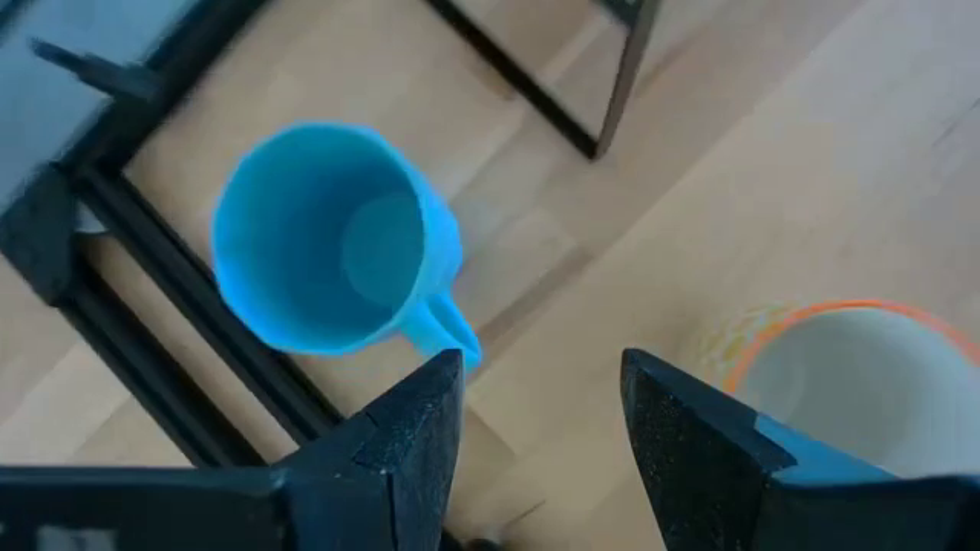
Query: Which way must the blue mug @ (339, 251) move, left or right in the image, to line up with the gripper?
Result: right
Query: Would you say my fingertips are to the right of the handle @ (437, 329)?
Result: yes
